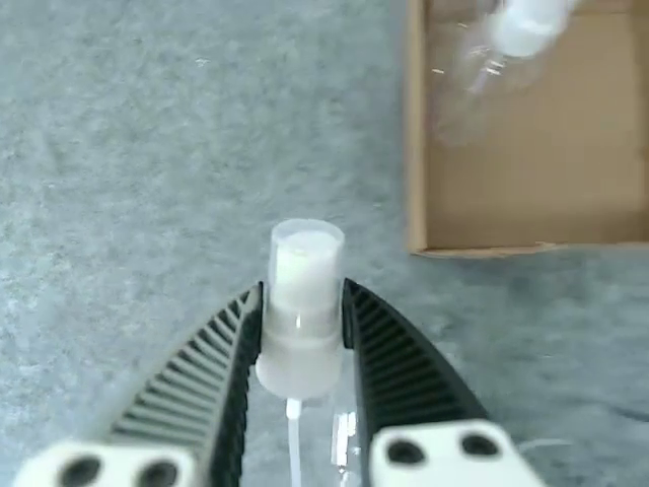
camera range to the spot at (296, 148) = 316 millimetres.
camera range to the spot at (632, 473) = 284 millimetres.
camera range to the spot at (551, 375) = 292 millimetres.
